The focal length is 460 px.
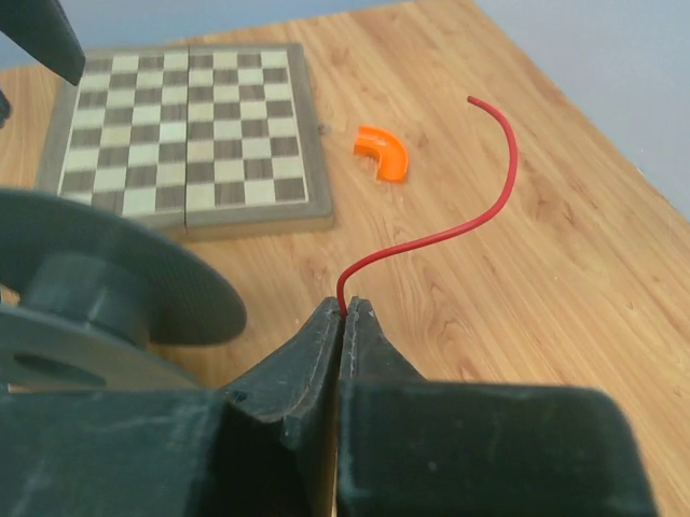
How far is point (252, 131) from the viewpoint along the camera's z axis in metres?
0.516

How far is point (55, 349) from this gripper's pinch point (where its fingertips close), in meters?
0.188

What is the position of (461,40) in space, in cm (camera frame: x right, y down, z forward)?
(17.7, -32.9, 68.7)

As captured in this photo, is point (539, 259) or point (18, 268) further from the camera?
point (539, 259)

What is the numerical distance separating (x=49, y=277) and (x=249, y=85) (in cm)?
35.7

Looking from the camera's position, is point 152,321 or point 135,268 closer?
point 135,268

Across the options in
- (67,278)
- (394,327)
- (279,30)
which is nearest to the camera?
(67,278)

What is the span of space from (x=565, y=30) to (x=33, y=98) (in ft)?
2.215

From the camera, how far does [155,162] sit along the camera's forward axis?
1.581 ft

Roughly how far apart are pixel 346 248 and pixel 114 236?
24.1 centimetres

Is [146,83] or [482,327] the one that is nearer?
[482,327]

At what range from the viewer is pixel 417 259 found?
47.3 centimetres

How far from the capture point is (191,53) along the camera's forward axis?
580 mm

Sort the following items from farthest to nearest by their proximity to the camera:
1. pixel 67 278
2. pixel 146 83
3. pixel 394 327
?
1. pixel 146 83
2. pixel 394 327
3. pixel 67 278

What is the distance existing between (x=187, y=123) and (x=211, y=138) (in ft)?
0.124

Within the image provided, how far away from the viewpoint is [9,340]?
24.8cm

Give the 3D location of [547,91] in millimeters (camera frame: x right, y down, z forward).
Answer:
(284, -235, 636)

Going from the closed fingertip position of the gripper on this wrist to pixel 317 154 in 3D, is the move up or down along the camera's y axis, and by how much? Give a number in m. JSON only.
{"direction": "up", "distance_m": 0.131}

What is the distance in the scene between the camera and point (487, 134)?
0.581 m

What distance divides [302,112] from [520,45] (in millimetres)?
378

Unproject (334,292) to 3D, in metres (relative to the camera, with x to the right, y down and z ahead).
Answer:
(-0.009, 0.033, 0.446)

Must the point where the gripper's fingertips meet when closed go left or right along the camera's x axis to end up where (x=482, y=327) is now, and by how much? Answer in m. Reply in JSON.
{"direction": "right", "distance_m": 0.132}

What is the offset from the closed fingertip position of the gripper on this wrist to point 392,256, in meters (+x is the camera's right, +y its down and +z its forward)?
(0.051, -0.019, 0.323)

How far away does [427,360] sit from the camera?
0.416 meters

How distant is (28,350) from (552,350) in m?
0.409

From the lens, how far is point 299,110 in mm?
541

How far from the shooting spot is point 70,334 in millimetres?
232
